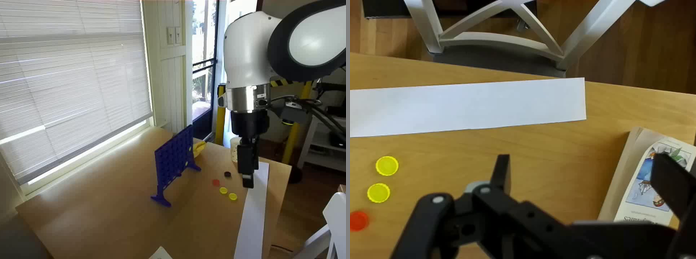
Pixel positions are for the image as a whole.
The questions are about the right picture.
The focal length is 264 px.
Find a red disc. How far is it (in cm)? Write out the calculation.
Position in the image: (356, 221)
Edge pixels: (357, 211), (357, 231)
Apparent size = 231 - 211 = 20 px
Physical size: about 3.3 cm
Distance = focal length * physical size / apparent size = 264 * 3.3 / 20 = 43.6 cm
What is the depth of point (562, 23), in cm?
122.6
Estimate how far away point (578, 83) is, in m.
0.464
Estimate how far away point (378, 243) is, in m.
0.443
